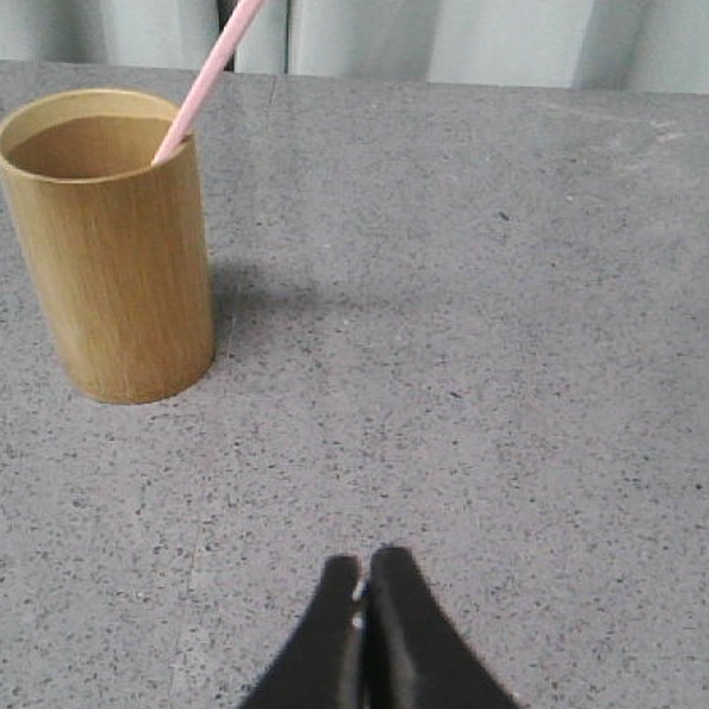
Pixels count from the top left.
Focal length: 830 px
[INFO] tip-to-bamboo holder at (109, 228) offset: 10.9 centimetres to the left; 1.2 centimetres up; 24.4 centimetres forward.
